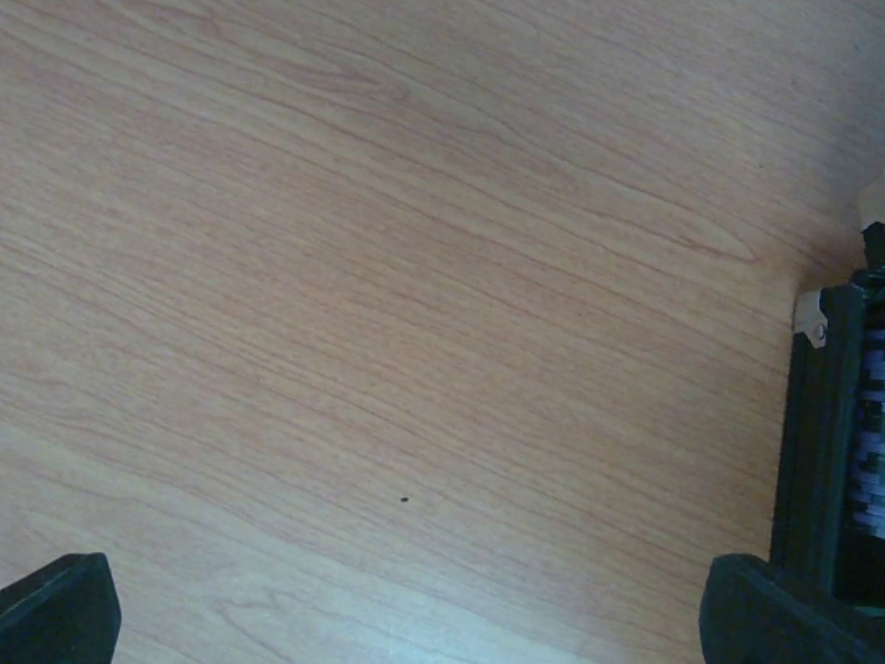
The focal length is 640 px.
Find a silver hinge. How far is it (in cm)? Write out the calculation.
Pixel: (810, 321)
Edge pixels: (811, 291), (811, 344)
Apparent size = 344 - 291 = 53 px
Actual size: about 2.0 cm
Depth = focal length * actual size / apparent size = 640 * 2.0 / 53 = 24.2 cm
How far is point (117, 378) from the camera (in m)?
0.241
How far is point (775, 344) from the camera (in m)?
0.244
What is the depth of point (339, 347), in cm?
24.2
